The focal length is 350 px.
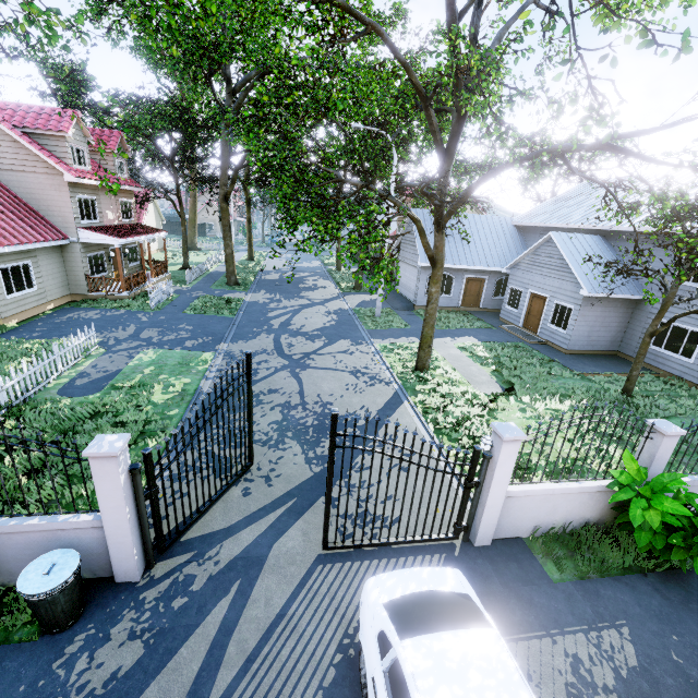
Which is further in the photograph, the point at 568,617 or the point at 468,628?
the point at 568,617

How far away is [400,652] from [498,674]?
1.01m

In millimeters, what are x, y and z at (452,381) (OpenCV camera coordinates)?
(4063, 1268, 13758)

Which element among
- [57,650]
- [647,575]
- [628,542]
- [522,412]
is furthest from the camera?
[522,412]

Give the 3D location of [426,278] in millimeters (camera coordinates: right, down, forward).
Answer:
(5230, -4718, 23406)

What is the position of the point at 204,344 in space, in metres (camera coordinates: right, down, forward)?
(-6.38, -0.22, 15.40)

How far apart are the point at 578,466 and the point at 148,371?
1368 centimetres

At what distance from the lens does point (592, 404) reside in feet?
40.4

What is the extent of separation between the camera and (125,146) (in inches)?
912

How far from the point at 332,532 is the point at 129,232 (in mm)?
22056

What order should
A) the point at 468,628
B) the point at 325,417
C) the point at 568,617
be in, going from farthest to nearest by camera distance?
the point at 325,417 → the point at 568,617 → the point at 468,628

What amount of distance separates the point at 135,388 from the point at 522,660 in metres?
11.7

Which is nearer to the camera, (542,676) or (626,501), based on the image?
(542,676)

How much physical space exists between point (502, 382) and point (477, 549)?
8444mm

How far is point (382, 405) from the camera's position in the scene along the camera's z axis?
1165 centimetres

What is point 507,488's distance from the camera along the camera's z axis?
631 cm

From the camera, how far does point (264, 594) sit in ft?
18.3

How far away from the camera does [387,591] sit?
4.74 meters

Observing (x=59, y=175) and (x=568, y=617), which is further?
(x=59, y=175)

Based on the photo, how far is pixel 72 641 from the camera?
15.7 feet

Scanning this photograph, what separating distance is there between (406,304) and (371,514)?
18.5 meters

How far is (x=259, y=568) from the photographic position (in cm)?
598

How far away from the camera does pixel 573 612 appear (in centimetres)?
571
